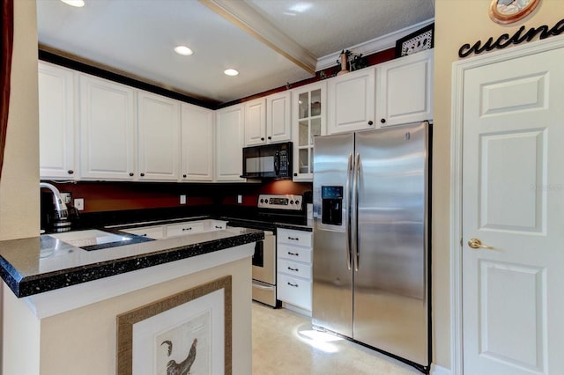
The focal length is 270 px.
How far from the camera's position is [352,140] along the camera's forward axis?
218 cm

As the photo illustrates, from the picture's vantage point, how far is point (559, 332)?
58.0 inches

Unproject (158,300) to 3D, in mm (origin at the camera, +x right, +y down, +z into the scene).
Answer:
(-376, 344, 812)

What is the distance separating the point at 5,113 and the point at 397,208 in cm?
207

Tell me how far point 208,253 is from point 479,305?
1.77 m

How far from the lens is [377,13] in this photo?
212 cm

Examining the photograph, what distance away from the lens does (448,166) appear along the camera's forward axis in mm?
1794

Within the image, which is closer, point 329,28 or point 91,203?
point 329,28

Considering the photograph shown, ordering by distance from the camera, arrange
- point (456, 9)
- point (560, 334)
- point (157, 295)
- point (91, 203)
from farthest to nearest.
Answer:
point (91, 203)
point (456, 9)
point (560, 334)
point (157, 295)

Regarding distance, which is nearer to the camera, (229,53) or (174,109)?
(229,53)

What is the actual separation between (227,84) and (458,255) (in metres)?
2.84

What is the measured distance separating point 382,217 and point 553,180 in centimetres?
96

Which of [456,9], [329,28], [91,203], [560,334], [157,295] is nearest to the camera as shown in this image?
[157,295]

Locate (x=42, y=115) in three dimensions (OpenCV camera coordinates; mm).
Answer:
(-2025, -608, 2262)

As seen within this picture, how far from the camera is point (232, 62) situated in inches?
104

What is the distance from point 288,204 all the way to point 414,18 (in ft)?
7.13

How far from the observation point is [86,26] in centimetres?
204

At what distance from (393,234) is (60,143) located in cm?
292

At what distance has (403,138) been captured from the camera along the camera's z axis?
6.36 feet

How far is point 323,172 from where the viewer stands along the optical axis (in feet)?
7.75

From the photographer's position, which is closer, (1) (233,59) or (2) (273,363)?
(2) (273,363)

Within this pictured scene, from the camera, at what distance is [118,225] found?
268 centimetres

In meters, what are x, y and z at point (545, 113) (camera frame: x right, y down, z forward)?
(1.48, -0.42, 1.50)
